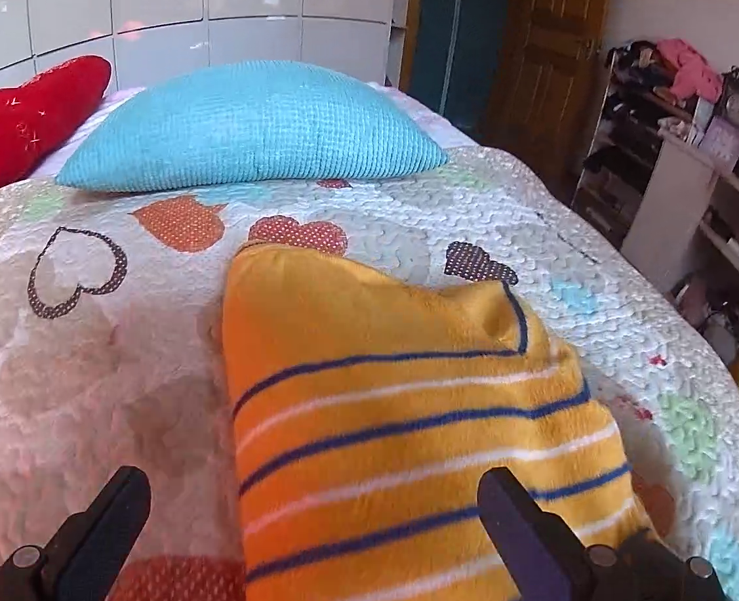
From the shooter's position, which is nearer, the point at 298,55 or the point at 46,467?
the point at 46,467

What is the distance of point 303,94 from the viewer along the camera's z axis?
15.66 inches

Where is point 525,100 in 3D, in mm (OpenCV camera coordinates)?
(1118, -1410, 2427)

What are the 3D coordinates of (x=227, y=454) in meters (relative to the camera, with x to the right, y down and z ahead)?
(-0.077, 0.084, 0.200)

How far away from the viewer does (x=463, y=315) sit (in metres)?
0.243

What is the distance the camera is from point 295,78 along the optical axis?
1.345 ft

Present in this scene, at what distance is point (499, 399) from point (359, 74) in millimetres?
1981

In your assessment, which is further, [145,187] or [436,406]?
[145,187]

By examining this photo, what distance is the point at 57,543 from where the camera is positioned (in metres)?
0.054

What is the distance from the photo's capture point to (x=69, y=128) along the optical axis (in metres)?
0.629

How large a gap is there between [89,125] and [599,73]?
2.390 m

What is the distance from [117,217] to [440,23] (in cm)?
294.6

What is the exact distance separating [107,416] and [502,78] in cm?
320.3

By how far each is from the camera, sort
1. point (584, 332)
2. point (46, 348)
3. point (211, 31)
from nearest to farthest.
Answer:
1. point (46, 348)
2. point (584, 332)
3. point (211, 31)

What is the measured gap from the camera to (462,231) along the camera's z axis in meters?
0.429

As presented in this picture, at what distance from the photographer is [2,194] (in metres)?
0.387

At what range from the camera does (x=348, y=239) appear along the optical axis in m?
0.370

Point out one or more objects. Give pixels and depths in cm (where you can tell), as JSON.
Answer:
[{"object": "turquoise pillow", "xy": [253, 123], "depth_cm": 37.8}, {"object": "wooden door", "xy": [547, 30]}, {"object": "quilted bedspread", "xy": [57, 373], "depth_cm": 21.9}]
